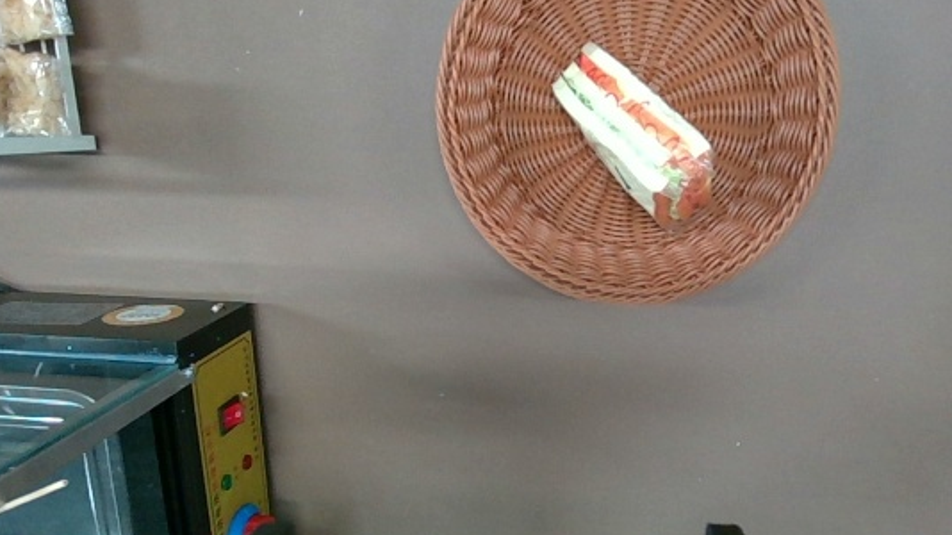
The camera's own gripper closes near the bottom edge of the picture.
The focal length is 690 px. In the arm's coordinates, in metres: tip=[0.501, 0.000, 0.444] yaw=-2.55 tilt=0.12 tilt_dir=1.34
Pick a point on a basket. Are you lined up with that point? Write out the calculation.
Basket: pixel (519, 143)
Where the gripper would land: (586, 248)
Gap right in the image ≈ -0.053 m
Gap up in the image ≈ 0.085 m
Image right, in the arm's axes = (cos(yaw), sin(yaw)) = (cos(-2.55), sin(-2.55)) = (-0.830, -0.558)
Image up, in the arm's axes = (-sin(yaw), cos(yaw)) = (0.558, -0.830)
Move = gap right · image right + gap up · image up = -0.053 · (-0.830, -0.558) + 0.085 · (0.558, -0.830) = (0.091, -0.041) m
New position = tip + move = (0.501, 0.000) + (0.091, -0.041) = (0.592, -0.041) m
Distance to move = √(0.091² + (-0.041)²) = 0.100 m
Lined up (within 0.02 m)? 0.100 ≥ 0.02, so no
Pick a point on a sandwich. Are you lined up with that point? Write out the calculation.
Sandwich: pixel (633, 134)
Where the gripper would land: (586, 248)
Gap right in the image ≈ 0.036 m
Gap up in the image ≈ 0.091 m
Image right, in the arm's axes = (cos(yaw), sin(yaw)) = (cos(-2.55), sin(-2.55)) = (-0.830, -0.558)
Image up, in the arm's axes = (-sin(yaw), cos(yaw)) = (0.558, -0.830)
Move = gap right · image right + gap up · image up = 0.036 · (-0.830, -0.558) + 0.091 · (0.558, -0.830) = (0.021, -0.096) m
New position = tip + move = (0.501, 0.000) + (0.021, -0.096) = (0.522, -0.096) m
Distance to move = √(0.021² + (-0.096)²) = 0.098 m
Lined up (within 0.02 m)? 0.098 ≥ 0.02, so no
